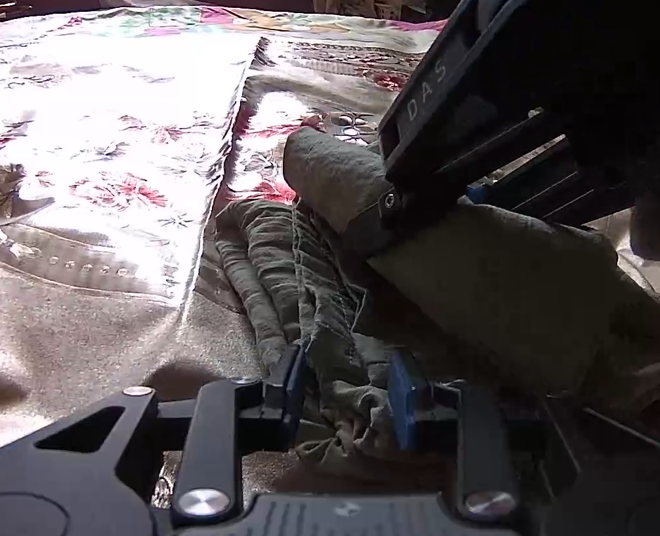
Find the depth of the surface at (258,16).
42.9 inches
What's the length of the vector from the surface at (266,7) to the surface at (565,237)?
86.9 inches
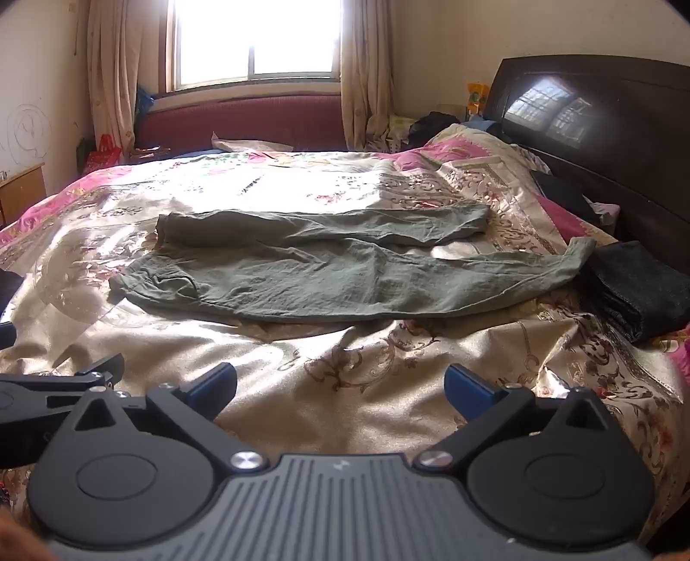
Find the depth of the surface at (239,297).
15.3 inches
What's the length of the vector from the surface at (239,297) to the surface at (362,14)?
93.3 inches
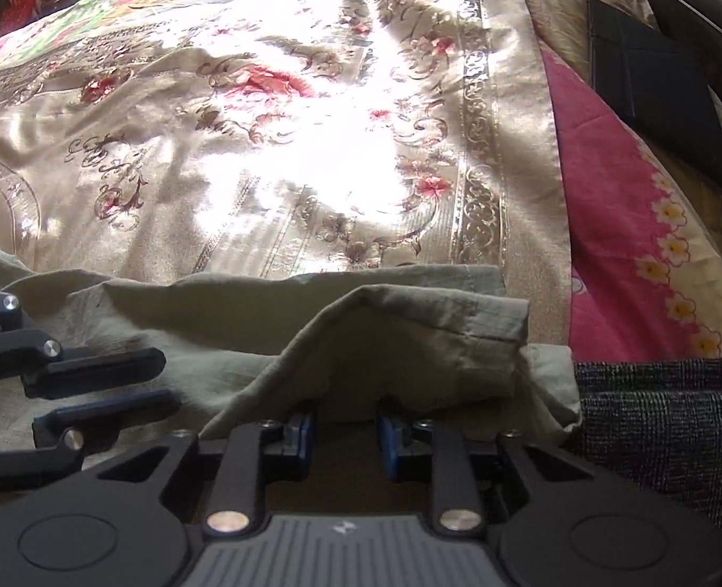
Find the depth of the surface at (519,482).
2.6 inches
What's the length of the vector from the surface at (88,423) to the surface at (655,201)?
12.1 inches
